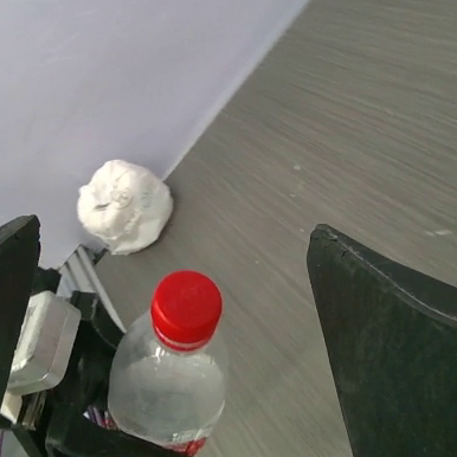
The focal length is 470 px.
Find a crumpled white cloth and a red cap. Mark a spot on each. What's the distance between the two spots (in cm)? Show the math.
Crumpled white cloth: at (124, 204), depth ≈ 71.2 cm
Red cap: at (186, 307), depth ≈ 20.1 cm
Offset in the image plane ≈ 8.8 cm
Depth offset = 71.2 − 20.1 = 51.1 cm
Total distance = √(offset in the image plane² + depth offset²) = √(8.8² + 51.1²) = 51.9 cm
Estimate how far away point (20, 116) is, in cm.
73.7
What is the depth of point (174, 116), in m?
0.86
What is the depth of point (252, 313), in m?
0.58
